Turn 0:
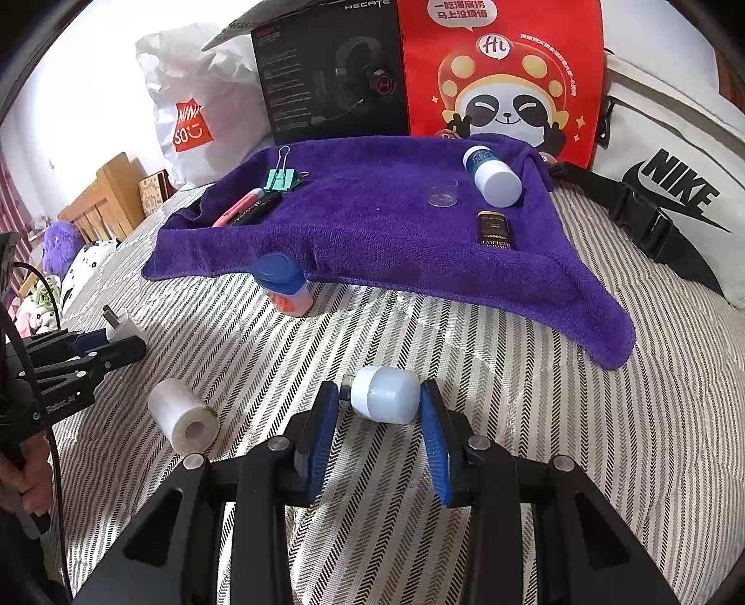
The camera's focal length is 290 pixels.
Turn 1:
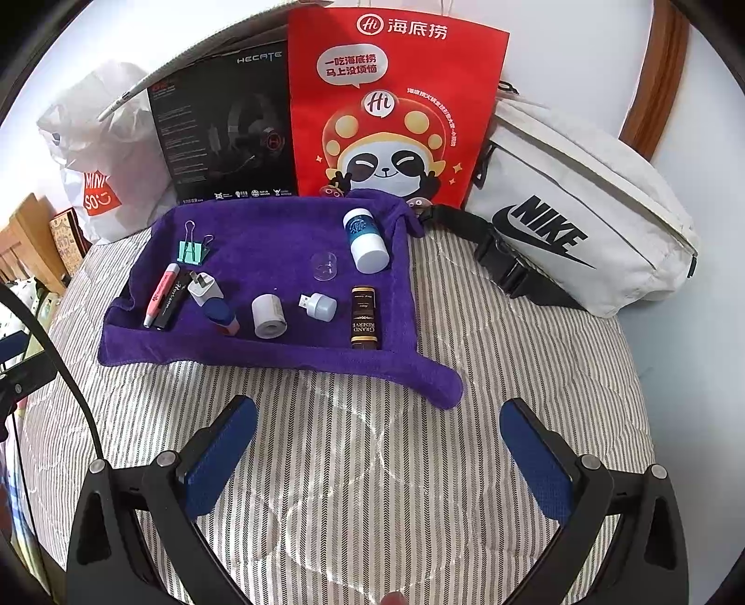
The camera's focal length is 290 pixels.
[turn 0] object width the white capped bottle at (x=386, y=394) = 2.9 centimeters.
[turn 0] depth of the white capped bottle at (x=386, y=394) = 10.7 centimeters.
